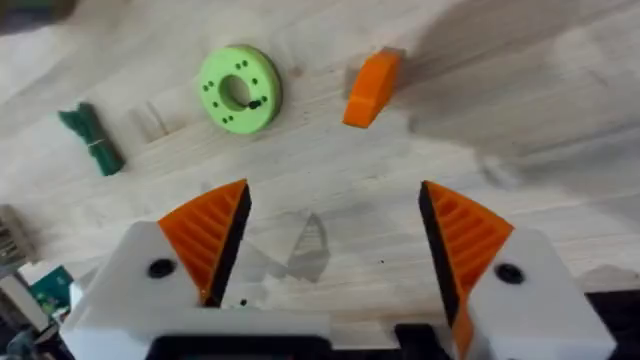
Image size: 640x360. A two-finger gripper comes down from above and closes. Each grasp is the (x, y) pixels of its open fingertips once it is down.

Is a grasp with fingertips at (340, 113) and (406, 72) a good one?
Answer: Yes

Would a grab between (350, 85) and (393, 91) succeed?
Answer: Yes

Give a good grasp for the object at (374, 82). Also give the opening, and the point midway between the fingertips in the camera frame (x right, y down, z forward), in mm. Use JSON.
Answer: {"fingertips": [[345, 83], [398, 94]], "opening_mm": 42, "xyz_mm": [36, -67, 281]}

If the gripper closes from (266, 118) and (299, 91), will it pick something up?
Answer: No

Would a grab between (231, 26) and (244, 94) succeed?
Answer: Yes

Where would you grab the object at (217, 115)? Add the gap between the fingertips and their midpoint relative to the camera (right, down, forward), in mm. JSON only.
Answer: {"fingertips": [[221, 38], [242, 86]], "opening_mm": 51, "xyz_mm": [-95, -116, 376]}

